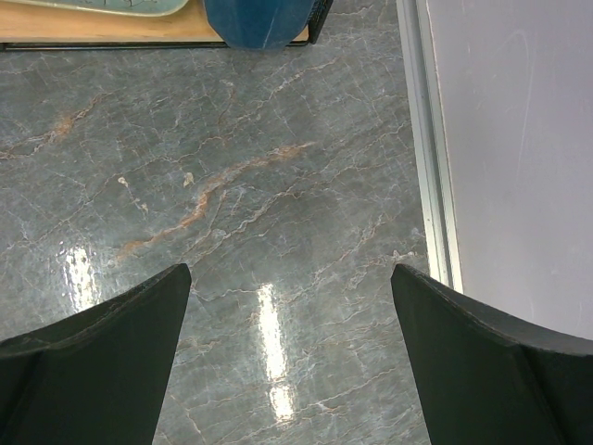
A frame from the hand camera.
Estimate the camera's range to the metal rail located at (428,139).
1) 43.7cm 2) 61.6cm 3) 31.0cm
3

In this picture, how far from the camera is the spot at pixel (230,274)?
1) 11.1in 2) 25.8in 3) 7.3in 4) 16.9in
1

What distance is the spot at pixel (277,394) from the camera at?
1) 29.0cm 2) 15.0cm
1

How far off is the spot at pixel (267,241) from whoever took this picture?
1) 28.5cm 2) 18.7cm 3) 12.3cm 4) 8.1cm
1

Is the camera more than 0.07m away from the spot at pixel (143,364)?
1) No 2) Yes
2

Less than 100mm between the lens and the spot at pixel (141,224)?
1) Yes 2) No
2

